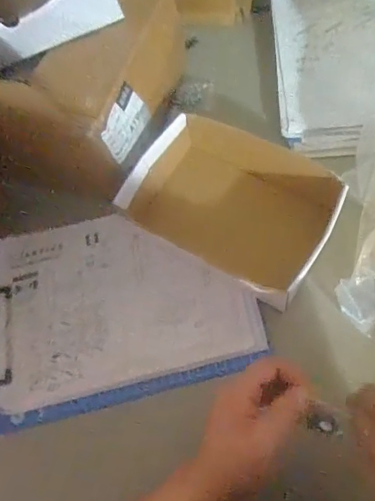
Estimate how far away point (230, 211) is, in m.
0.49
